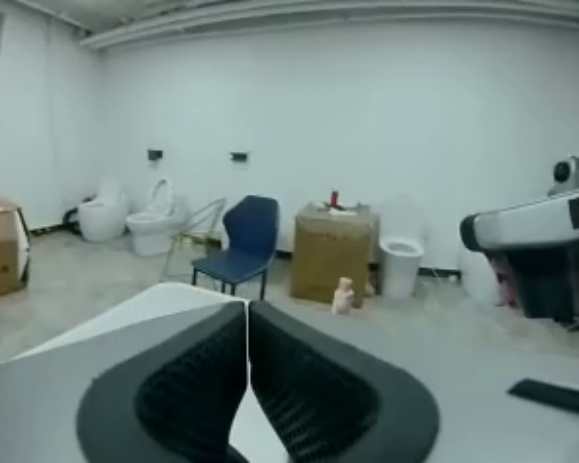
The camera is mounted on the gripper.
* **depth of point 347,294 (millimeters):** 820
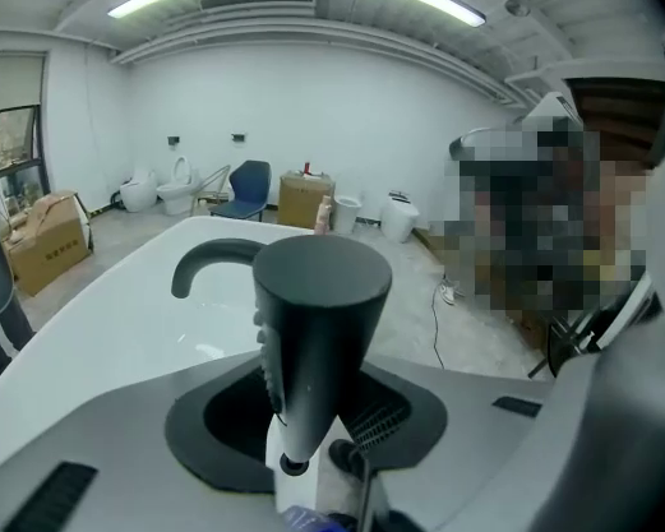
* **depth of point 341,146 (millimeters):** 2381
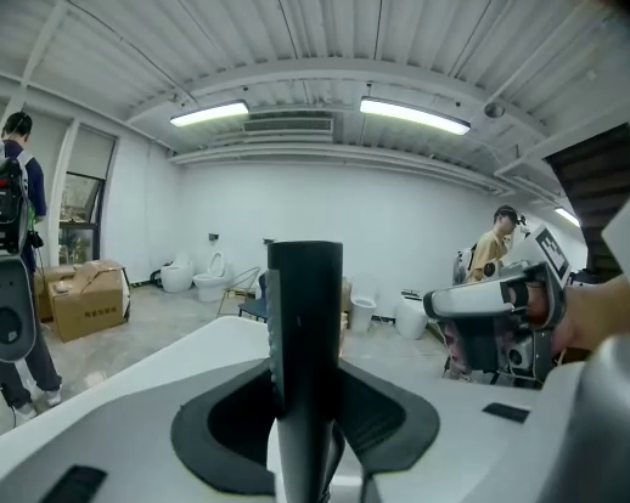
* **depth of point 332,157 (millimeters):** 2810
